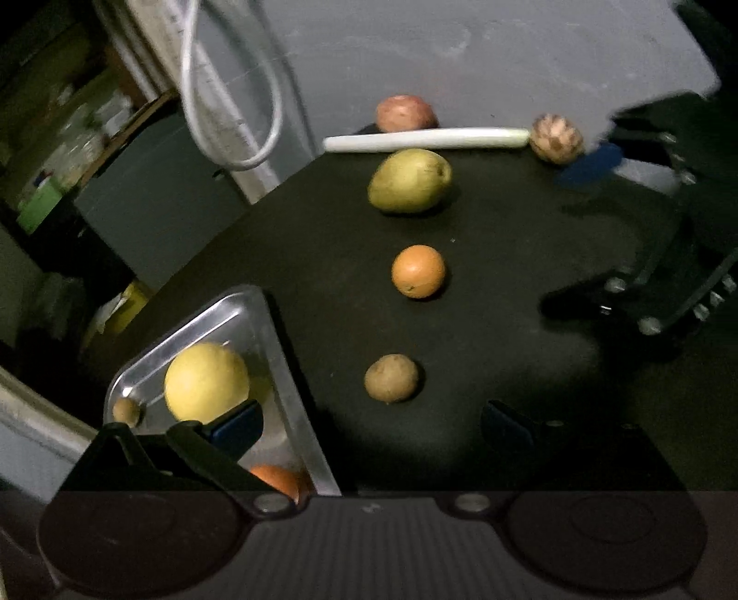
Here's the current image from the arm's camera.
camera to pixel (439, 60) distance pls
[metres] 0.290 m
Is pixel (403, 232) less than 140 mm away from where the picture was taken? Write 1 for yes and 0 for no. 0
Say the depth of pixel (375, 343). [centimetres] 22.1 cm
